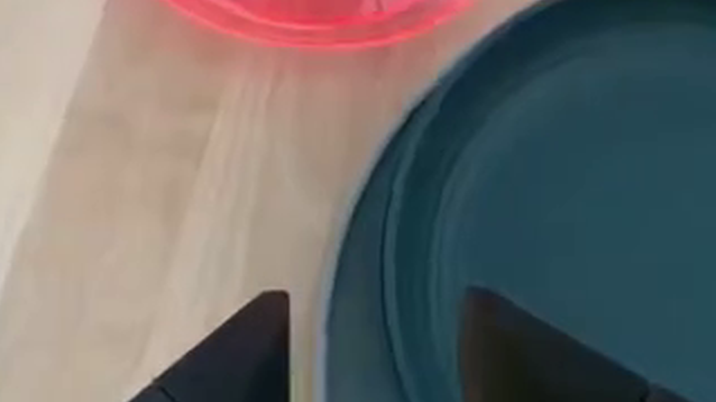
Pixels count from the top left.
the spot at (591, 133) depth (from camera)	241 millimetres.
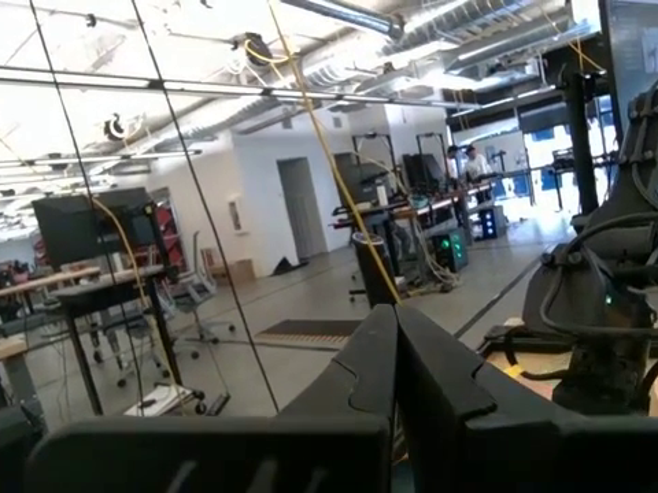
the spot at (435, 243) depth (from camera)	5038 millimetres.
